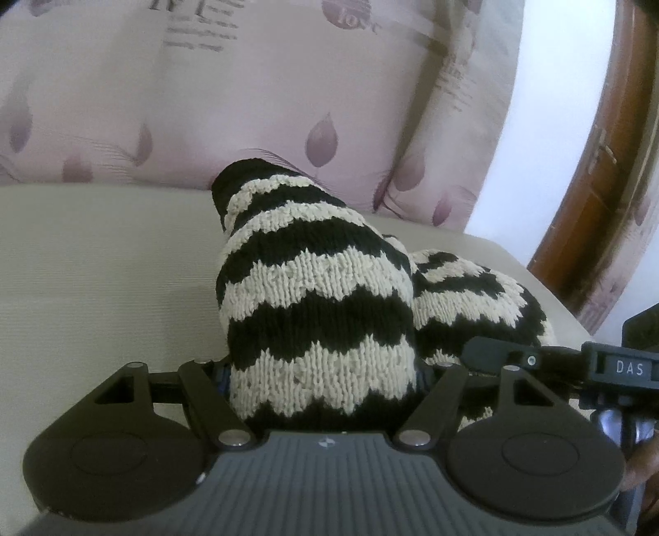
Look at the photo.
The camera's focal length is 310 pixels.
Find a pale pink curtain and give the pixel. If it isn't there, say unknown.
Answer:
(255, 103)
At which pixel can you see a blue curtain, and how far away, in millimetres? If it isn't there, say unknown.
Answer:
unknown
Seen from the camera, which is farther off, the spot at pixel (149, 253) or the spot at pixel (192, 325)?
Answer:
the spot at pixel (149, 253)
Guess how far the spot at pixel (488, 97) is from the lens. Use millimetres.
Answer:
roughly 439mm
